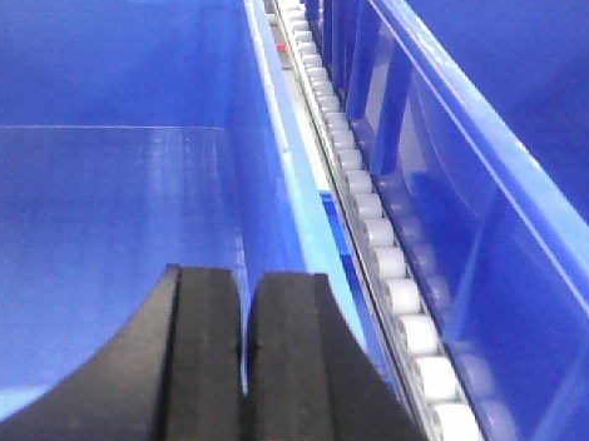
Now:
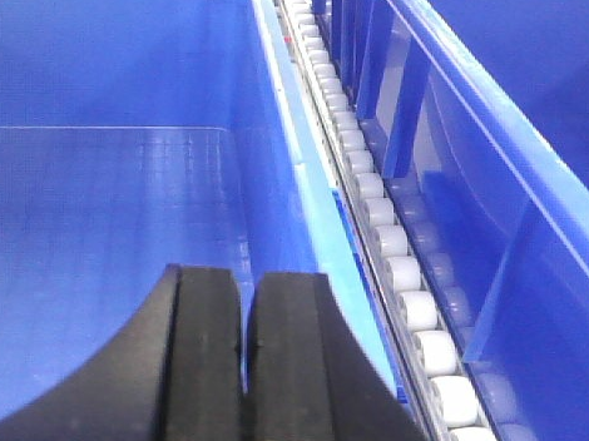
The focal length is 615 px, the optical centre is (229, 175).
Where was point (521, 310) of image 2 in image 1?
[493, 290]
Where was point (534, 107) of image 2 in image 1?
[517, 108]
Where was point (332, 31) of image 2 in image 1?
[324, 37]
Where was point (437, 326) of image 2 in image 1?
[420, 311]
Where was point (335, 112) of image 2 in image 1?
[327, 113]
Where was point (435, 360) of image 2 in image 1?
[417, 341]
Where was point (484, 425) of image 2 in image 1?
[461, 401]
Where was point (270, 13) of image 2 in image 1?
[261, 18]
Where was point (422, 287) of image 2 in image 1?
[407, 275]
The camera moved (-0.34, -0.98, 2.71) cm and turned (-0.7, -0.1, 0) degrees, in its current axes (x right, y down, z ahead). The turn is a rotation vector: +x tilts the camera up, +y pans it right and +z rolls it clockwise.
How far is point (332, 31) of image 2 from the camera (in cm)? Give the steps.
In image 1: (324, 37)
Lens distortion: small
Corrected for the turn = (324, 37) rotated by (0.7, 0.1, 0) degrees = (325, 29)
Parallax in x = 325 - 332 = -7 px, too small to triangulate
Depth ≈ 72.7 cm
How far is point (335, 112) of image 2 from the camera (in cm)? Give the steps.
In image 1: (327, 113)
Lens distortion: small
Corrected for the turn = (327, 113) rotated by (0.7, 0.1, 0) degrees = (328, 105)
Parallax in x = 328 - 335 = -7 px, too small to triangulate
Depth ≈ 67.7 cm
